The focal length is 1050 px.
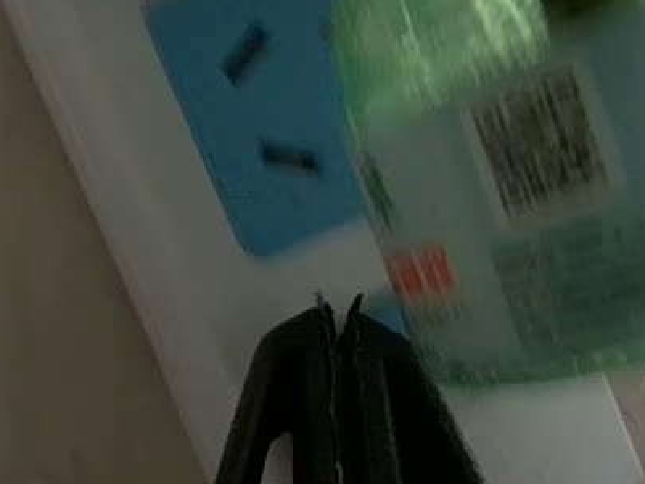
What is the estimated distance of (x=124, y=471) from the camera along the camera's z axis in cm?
14.6

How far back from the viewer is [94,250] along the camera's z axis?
0.490 ft

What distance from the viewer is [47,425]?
14.3 centimetres

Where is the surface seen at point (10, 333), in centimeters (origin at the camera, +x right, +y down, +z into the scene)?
(-4.4, 1.3, 14.2)

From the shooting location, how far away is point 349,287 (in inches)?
5.90

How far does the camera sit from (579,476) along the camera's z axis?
0.576 feet

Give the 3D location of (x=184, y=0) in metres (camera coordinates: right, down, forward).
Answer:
(-0.019, -0.033, 0.148)

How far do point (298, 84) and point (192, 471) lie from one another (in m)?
0.058

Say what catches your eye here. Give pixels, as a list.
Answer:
- strip (82, 82)

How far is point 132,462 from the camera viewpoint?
0.147 m

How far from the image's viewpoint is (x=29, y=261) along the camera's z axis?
0.145 m

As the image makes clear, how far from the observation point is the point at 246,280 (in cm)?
14.7
